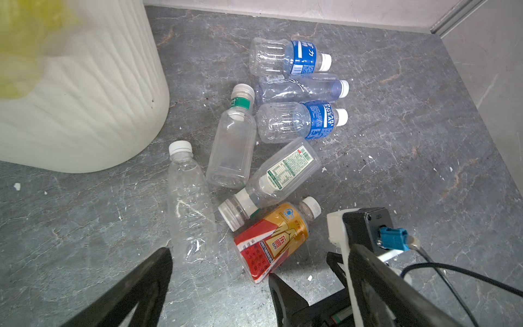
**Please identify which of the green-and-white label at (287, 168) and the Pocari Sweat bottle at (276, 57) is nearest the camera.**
The green-and-white label

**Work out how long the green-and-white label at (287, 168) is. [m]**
~0.073 m

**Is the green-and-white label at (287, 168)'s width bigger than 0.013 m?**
Yes

